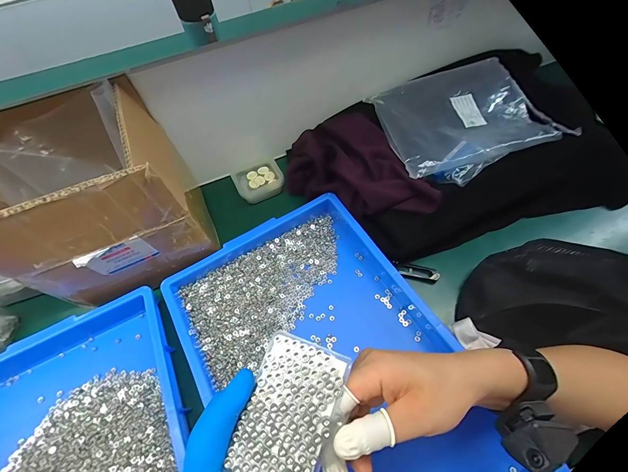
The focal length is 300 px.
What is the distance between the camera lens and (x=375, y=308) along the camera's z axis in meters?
0.419

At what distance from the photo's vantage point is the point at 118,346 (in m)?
0.425

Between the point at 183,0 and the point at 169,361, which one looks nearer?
the point at 169,361

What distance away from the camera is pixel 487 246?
46.2 centimetres

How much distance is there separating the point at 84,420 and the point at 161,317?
0.141m

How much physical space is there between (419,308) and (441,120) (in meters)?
0.326

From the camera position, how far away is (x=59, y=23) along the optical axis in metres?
1.434

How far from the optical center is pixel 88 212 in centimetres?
30.9

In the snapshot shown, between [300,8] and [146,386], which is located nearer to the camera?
[146,386]

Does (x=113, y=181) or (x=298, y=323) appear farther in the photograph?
(x=298, y=323)

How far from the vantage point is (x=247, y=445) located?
197 millimetres

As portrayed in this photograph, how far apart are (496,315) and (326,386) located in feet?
0.938

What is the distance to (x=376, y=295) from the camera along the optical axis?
42.7cm

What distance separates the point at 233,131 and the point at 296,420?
1.544 ft

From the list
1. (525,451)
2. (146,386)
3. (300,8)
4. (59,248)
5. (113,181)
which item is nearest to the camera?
(525,451)

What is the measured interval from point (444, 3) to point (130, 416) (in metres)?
0.743

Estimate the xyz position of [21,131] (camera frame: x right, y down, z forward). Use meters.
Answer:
(-0.367, -0.131, 0.372)

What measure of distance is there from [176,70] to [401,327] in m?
0.512

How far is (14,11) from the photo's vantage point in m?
1.334

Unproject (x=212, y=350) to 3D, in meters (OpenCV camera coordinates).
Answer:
(-0.136, 0.153, 0.397)

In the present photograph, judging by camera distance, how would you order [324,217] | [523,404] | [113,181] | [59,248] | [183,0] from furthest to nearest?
[183,0], [324,217], [59,248], [113,181], [523,404]

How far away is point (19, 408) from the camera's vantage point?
1.277 feet

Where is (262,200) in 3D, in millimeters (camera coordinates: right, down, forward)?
(-94, -64, 539)
